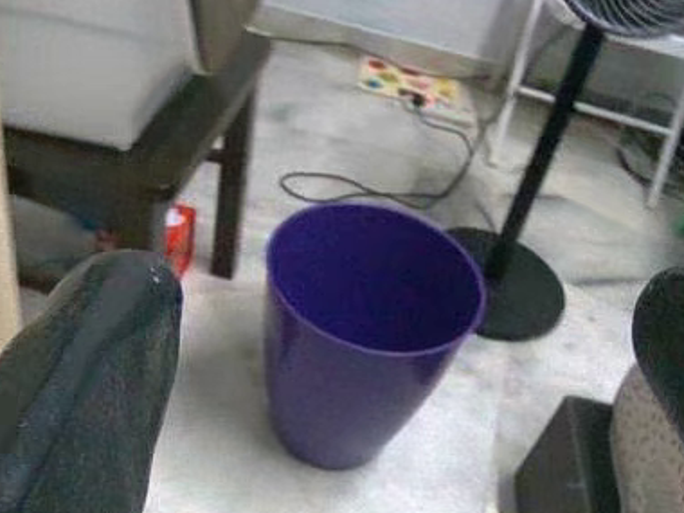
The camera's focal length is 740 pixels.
- the depth at the point at (114, 11)?
Options: 627 millimeters | 362 millimeters
- 627 millimeters
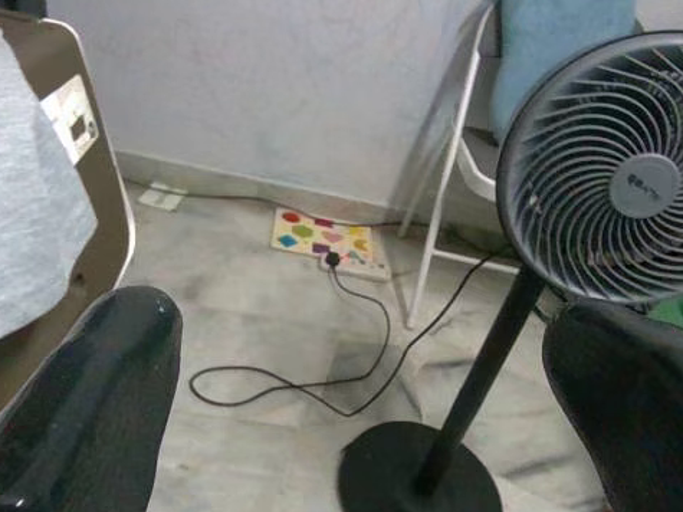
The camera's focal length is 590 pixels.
- the depth at the point at (305, 482)?
Options: 1391 millimeters | 961 millimeters
- 961 millimeters
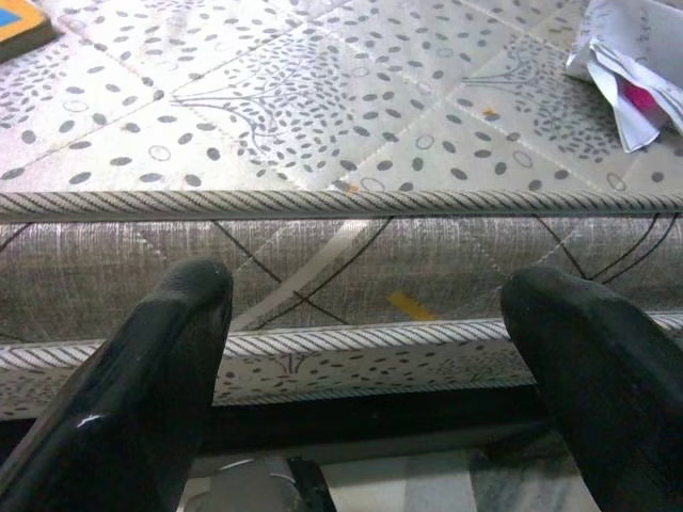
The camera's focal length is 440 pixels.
- the depth at the point at (617, 174)?
Options: 113 millimeters | 225 millimeters | 449 millimeters
- 225 millimeters
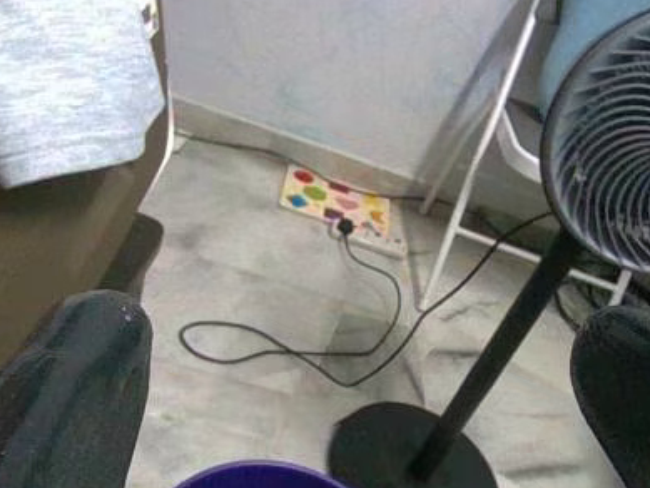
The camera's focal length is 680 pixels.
- the depth at the point at (264, 380)?
Options: 783 millimeters | 1656 millimeters | 2407 millimeters | 1139 millimeters
- 1139 millimeters
